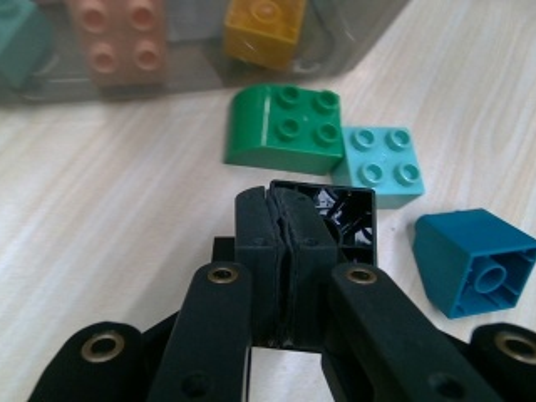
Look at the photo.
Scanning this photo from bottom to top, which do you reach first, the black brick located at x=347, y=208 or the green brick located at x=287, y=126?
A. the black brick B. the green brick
A. the black brick
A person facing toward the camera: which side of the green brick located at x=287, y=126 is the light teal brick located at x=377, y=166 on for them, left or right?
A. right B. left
B. left
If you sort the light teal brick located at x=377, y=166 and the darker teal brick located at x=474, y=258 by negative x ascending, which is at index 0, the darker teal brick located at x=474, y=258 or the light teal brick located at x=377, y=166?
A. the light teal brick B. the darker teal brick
B. the darker teal brick
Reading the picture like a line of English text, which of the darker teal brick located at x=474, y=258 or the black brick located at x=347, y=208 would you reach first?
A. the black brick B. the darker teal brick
A. the black brick
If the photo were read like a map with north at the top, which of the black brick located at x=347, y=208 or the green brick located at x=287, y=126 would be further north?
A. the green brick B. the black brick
A. the green brick
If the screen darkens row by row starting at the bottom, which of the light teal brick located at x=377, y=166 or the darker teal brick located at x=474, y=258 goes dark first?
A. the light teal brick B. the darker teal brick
B. the darker teal brick
